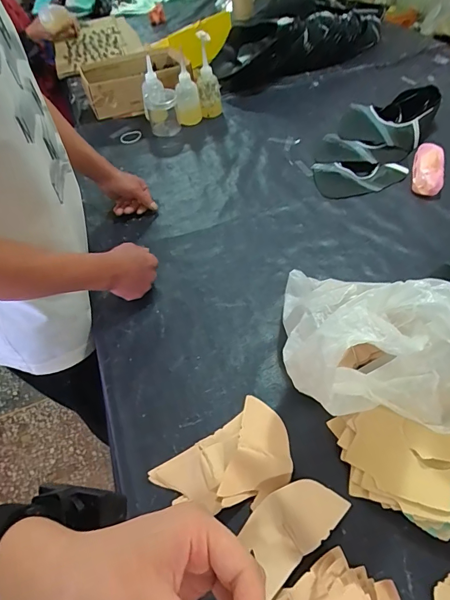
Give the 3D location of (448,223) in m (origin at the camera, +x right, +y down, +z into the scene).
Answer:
(0.425, -0.146, 0.730)

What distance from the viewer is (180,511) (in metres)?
0.211

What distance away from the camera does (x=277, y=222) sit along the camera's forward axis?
765mm

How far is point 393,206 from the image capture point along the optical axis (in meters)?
0.775

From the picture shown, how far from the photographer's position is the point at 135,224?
2.593 feet

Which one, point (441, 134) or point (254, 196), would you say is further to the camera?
point (441, 134)

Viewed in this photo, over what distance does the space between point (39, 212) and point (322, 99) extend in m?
0.906

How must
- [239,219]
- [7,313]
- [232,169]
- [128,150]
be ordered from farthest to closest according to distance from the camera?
[128,150]
[232,169]
[239,219]
[7,313]

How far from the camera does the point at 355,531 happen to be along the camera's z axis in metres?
0.420

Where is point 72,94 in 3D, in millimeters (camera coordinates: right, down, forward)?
(-474, -638, 1196)

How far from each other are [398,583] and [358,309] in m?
0.282

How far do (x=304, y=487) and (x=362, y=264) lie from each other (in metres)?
0.399

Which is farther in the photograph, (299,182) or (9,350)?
(299,182)

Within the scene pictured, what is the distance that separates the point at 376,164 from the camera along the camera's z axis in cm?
83.5

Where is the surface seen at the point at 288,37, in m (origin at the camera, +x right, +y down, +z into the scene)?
(0.174, -0.726, 1.063)

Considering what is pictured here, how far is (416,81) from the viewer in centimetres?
111.4

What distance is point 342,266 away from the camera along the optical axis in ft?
2.217

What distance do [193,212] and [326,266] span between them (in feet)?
0.967

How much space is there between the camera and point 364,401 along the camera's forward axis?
44.4cm

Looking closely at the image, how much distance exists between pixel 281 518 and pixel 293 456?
77 mm

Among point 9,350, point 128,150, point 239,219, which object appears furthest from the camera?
point 128,150

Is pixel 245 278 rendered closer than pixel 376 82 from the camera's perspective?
Yes

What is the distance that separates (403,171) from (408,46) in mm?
721
